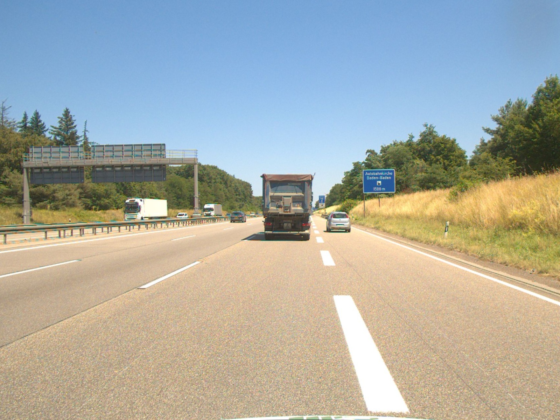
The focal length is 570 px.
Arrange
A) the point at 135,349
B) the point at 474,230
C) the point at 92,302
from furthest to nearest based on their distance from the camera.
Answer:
the point at 474,230
the point at 92,302
the point at 135,349

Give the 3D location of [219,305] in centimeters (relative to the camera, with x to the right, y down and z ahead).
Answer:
(-98, 147, 919)

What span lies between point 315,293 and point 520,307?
3628 millimetres

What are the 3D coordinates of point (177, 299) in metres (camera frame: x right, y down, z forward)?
(-1.77, 1.48, 9.89)

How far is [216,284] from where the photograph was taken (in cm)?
1195

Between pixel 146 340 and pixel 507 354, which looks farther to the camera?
pixel 146 340

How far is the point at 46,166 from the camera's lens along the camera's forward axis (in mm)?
71632

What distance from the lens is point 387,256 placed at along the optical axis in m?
19.5

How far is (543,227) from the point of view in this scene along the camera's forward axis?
712 inches

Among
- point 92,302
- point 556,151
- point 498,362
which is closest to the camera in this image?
point 498,362

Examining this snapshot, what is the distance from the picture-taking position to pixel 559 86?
184 ft

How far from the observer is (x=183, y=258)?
18.3 m

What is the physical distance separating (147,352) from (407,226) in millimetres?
33965

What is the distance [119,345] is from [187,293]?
3986mm

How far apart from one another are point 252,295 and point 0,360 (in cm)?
498

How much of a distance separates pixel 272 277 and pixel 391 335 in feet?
20.7

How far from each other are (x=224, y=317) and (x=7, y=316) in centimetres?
310

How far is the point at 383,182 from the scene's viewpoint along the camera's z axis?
69.1m

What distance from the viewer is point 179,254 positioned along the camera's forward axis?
1999 cm

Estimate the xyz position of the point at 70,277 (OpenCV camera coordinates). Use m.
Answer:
(-4.88, 1.49, 13.39)

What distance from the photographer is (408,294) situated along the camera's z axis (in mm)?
10548

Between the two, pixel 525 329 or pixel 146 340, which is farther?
pixel 525 329
